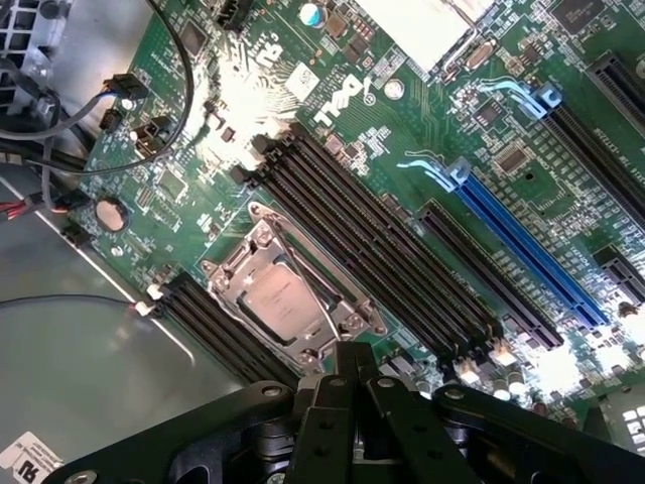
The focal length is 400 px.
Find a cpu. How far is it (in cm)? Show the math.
Position in the image: (279, 303)
Edges: (258, 276), (307, 326)
Size in pixels = √((307 - 258)² + (326 - 276)²) = 70 px
Actual size ≈ 4.1 cm
Distance = focal length · actual size / size in pixels = 400 · 4.1 / 70 = 23.4 cm
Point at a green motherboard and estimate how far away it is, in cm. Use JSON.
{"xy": [202, 202], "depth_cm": 22.7}
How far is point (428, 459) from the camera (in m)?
0.074
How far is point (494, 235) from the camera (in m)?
0.181
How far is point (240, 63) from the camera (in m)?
0.185
